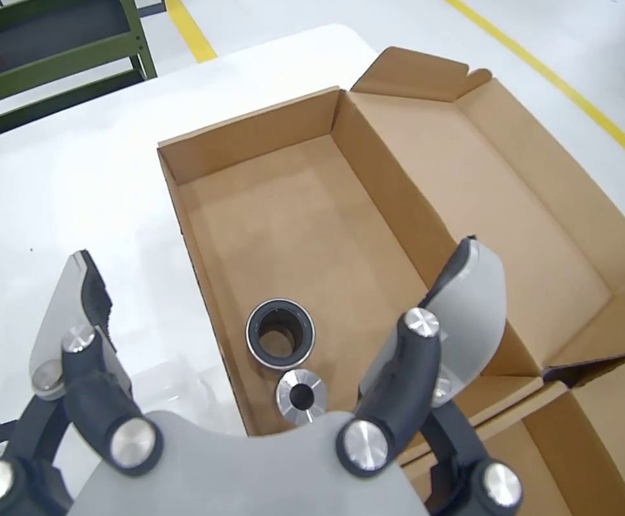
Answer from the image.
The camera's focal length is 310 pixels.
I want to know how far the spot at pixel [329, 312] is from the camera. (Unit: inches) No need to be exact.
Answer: 12 in
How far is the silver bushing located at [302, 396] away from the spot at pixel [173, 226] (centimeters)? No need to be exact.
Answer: 22 cm
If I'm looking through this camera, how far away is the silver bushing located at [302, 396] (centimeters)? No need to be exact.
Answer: 24 cm
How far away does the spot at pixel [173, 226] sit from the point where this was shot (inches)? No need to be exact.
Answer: 13 in
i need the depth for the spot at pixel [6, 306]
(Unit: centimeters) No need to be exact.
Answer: 27 cm
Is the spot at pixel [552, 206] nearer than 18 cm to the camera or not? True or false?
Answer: False
